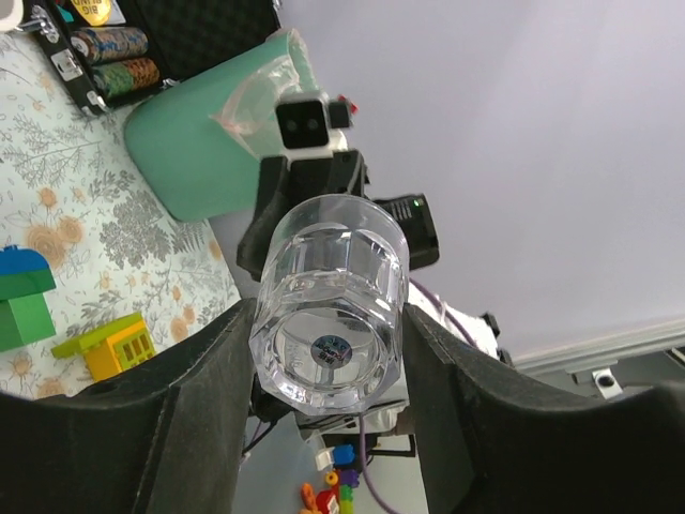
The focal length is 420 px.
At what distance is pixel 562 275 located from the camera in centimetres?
81.8

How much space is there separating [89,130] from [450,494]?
583 millimetres

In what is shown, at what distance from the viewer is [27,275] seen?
341 mm

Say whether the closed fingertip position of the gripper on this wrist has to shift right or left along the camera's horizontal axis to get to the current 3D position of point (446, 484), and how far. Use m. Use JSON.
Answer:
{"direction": "right", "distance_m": 0.025}

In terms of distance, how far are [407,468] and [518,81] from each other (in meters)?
2.160

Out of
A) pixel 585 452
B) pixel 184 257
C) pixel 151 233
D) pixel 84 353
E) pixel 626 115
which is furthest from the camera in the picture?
pixel 626 115

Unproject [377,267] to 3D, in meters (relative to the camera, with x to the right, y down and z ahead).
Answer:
(0.015, 0.002, 0.145)

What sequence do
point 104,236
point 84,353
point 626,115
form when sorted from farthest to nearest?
point 626,115
point 104,236
point 84,353

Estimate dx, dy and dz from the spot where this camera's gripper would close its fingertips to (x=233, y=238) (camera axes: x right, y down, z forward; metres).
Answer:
(-0.200, -0.064, 0.696)

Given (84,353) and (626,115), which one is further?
(626,115)

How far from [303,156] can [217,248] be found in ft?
1.537

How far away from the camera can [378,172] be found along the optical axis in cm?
78.7

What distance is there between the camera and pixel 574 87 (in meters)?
0.707

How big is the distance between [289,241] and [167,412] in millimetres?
91

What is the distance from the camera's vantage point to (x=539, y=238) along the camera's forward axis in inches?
31.47

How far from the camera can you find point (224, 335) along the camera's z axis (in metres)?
0.107

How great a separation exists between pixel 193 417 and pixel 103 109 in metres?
0.537

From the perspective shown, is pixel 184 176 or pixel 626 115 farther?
pixel 626 115

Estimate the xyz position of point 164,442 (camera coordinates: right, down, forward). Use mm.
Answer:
(-27, 29, 67)

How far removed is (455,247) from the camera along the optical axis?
820 millimetres

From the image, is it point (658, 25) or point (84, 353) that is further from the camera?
point (658, 25)

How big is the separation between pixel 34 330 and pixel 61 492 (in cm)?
35.8

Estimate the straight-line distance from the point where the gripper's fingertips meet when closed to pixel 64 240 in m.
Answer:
0.399

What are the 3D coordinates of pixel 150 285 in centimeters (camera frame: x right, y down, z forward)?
(-24.2, 3.2, 55.1)

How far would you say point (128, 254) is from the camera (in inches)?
20.75

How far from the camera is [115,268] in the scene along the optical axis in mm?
495

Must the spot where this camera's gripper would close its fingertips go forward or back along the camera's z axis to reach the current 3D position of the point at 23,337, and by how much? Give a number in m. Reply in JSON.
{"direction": "forward", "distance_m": 0.174}
